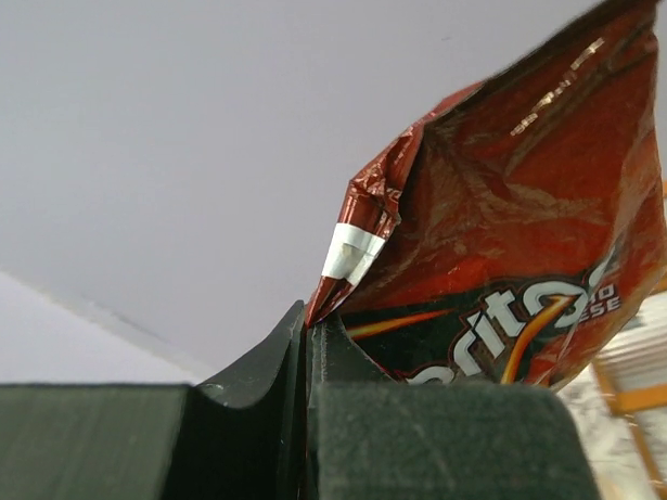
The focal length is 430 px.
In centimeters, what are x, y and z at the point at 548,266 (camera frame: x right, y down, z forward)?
(7.0, 0.5, 13.7)

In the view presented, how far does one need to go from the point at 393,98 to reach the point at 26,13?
370 mm

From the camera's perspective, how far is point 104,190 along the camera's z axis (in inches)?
19.39

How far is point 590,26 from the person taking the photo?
10.9cm

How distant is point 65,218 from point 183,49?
0.811 ft

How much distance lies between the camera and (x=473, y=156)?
120 mm

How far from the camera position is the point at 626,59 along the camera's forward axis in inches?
4.48

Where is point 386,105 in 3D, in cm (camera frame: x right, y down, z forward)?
(6.0, -16.2, 47.9)

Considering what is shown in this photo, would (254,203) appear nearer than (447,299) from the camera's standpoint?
No

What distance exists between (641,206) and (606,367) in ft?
1.323

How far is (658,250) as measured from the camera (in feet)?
0.505

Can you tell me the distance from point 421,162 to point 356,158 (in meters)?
0.402

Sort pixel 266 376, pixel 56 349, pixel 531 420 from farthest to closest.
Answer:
1. pixel 56 349
2. pixel 266 376
3. pixel 531 420

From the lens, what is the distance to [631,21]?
4.30 inches

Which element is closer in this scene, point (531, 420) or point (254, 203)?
point (531, 420)

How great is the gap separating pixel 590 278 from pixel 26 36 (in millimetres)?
517

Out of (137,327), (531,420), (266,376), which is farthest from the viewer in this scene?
(137,327)

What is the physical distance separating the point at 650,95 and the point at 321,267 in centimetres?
48.4

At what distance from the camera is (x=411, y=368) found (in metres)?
0.137

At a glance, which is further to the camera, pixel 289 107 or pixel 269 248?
pixel 269 248

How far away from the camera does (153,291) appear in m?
0.575

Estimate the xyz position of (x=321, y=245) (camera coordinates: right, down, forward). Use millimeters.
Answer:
(-16, -6, 568)

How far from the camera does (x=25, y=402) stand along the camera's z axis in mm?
32
